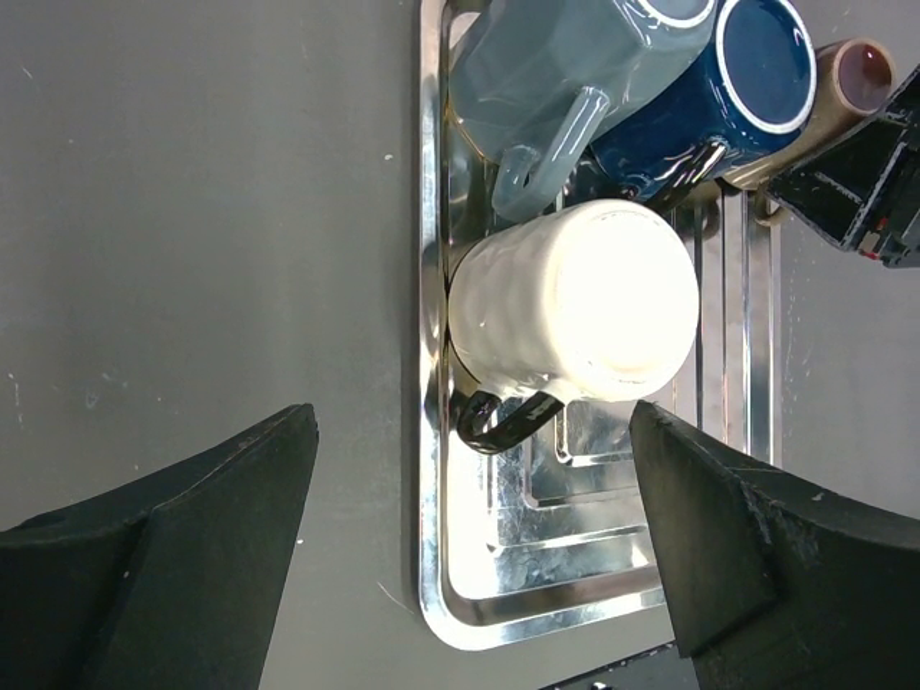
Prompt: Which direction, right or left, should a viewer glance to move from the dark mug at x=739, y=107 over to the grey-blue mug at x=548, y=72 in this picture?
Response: left

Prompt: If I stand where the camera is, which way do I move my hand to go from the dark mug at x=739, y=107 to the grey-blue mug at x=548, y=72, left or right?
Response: left

